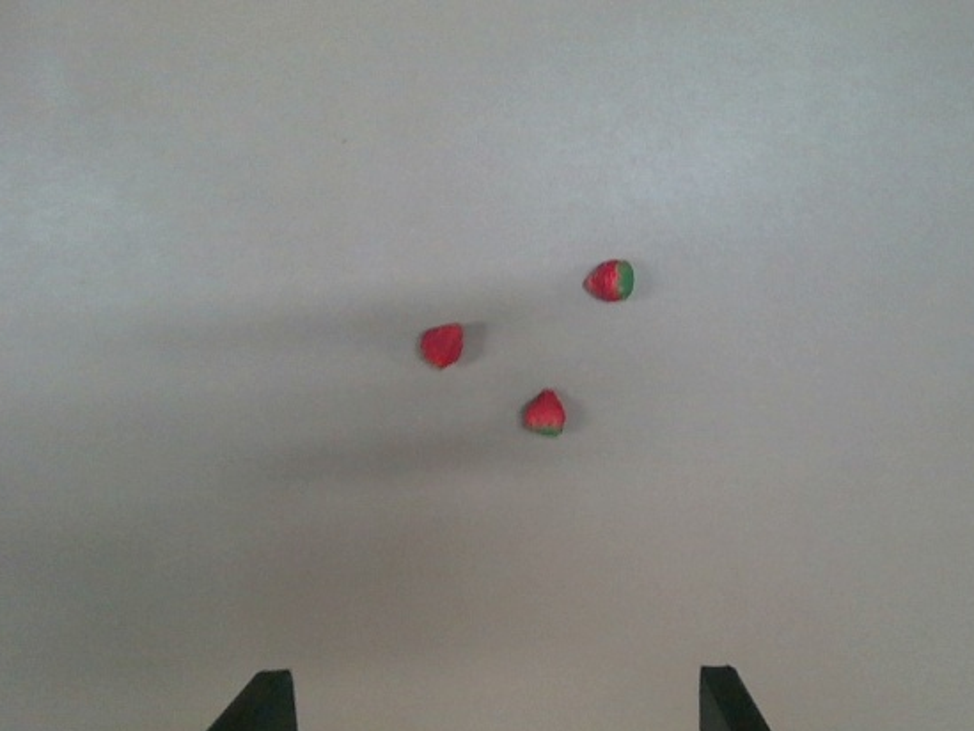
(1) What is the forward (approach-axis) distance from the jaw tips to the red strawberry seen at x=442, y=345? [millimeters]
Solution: Roughly 390 mm.
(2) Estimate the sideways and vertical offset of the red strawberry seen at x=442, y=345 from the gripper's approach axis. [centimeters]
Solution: Move the gripper 6.5 cm left and 8.1 cm up.
